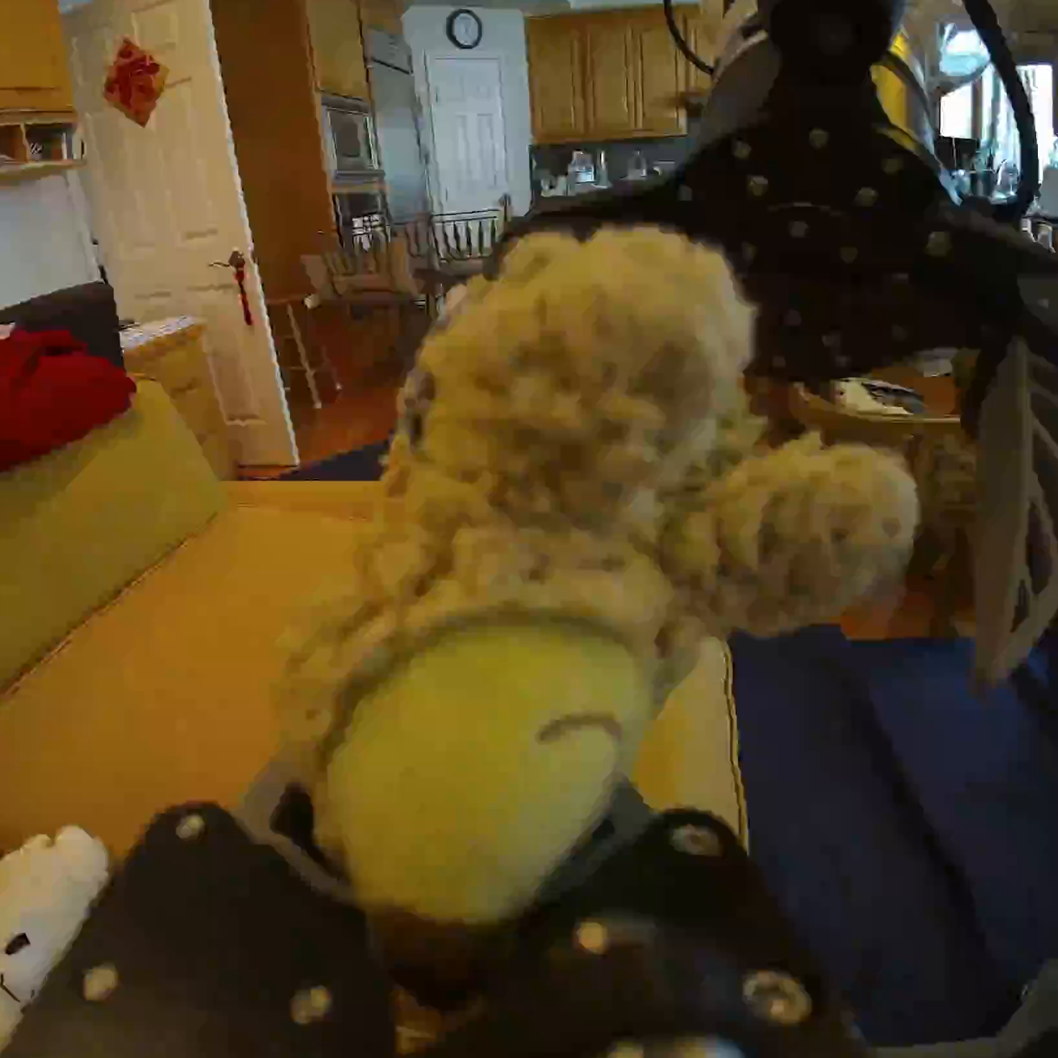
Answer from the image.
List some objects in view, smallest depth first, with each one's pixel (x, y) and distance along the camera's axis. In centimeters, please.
- wooden chair: [937, 451], 114.9 cm
- red door decoration: [134, 84], 213.3 cm
- wooden chair: [376, 274], 327.1 cm
- stainless steel refrigerator: [395, 104], 409.4 cm
- wooden wall cabinet: [621, 74], 413.5 cm
- round wall clock: [464, 28], 425.6 cm
- white door: [465, 93], 449.3 cm

